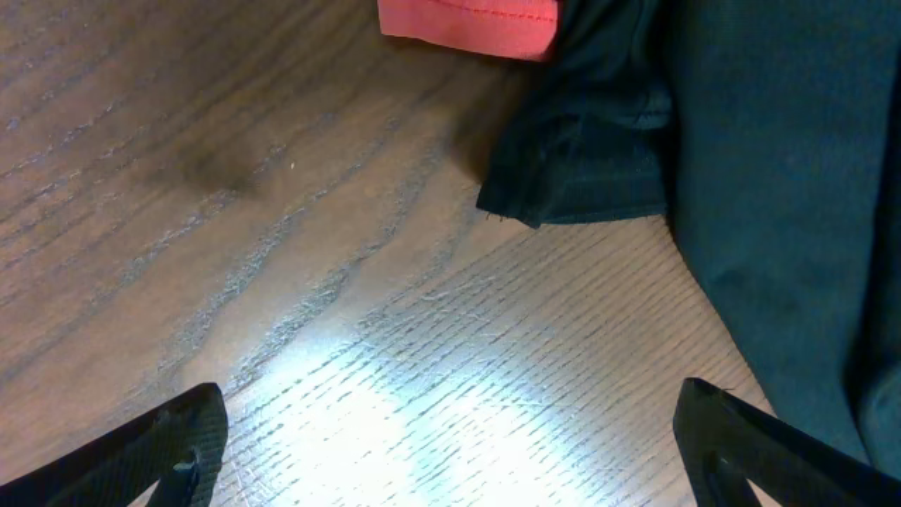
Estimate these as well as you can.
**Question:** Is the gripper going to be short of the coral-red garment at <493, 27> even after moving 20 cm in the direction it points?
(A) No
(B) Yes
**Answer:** (A) No

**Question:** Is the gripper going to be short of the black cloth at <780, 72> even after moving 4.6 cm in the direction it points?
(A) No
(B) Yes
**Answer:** (B) Yes

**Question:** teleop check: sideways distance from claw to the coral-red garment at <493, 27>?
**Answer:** 1.4 cm to the right

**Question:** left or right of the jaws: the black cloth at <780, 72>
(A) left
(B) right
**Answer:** (B) right

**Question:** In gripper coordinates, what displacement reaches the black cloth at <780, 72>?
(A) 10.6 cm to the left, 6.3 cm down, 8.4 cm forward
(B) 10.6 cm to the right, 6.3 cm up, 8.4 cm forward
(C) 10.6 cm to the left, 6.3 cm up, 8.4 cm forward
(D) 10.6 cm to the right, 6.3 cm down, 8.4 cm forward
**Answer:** (B) 10.6 cm to the right, 6.3 cm up, 8.4 cm forward

